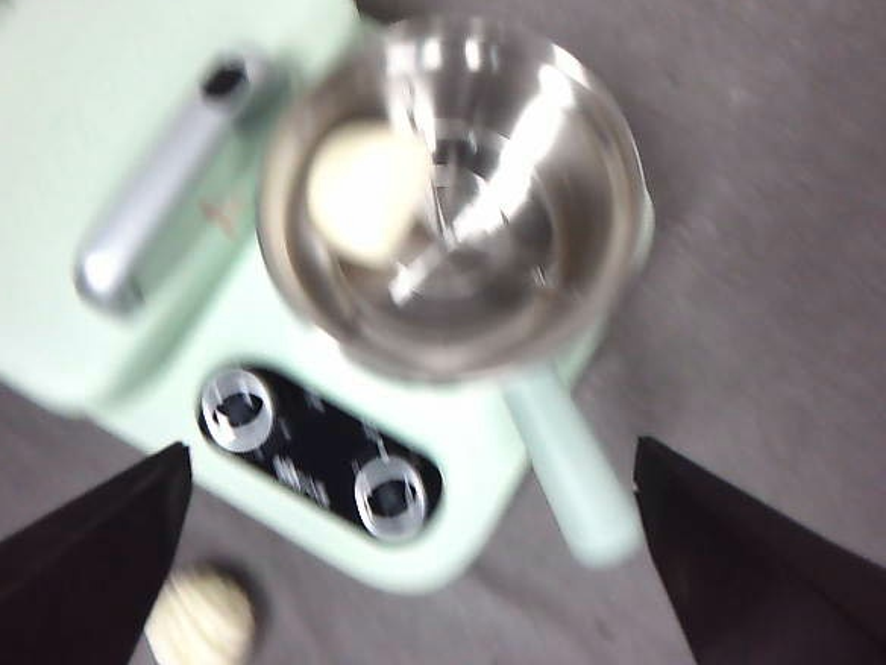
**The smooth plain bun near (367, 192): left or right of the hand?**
left

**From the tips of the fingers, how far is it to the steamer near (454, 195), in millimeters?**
approximately 205 millimeters

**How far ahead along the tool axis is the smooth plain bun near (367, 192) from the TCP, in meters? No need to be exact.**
approximately 0.18 meters

